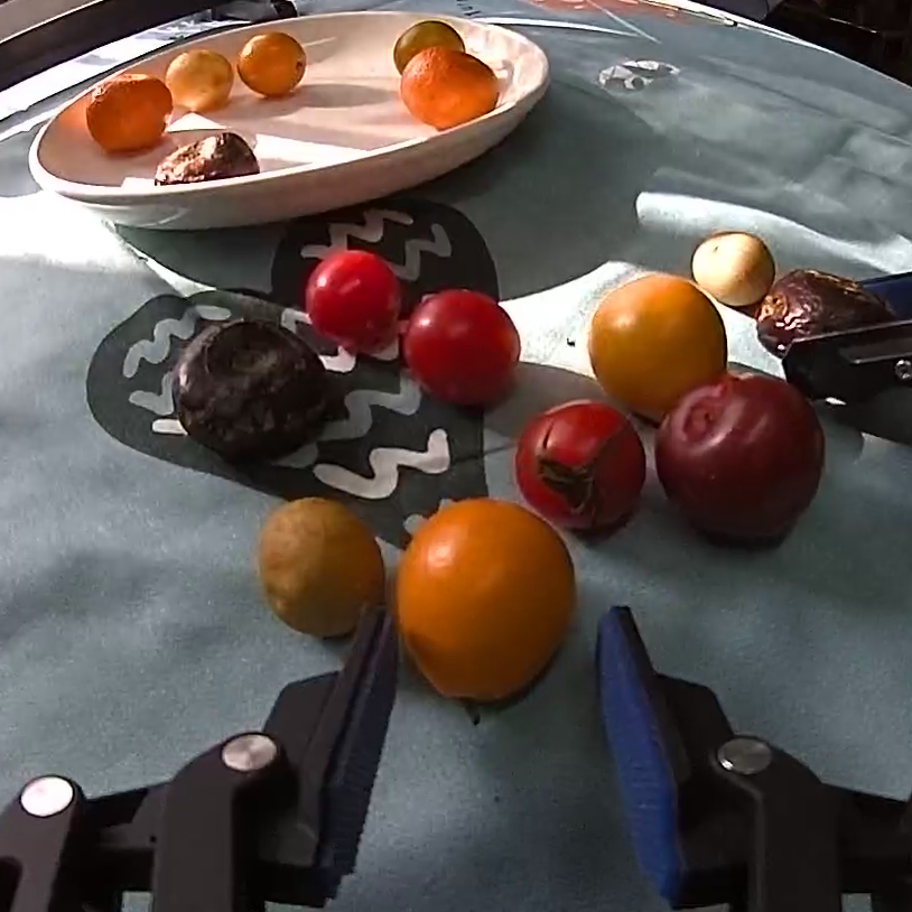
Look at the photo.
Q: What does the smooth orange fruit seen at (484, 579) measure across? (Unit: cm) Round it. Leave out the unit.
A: 3
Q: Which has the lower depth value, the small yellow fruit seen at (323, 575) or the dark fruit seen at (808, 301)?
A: small yellow fruit
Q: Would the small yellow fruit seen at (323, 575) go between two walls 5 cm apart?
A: Yes
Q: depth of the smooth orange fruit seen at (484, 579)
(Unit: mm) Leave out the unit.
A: 121
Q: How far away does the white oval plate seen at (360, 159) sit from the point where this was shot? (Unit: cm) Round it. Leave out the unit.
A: 21
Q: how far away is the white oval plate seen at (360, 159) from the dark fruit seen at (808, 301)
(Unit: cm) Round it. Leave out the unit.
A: 15
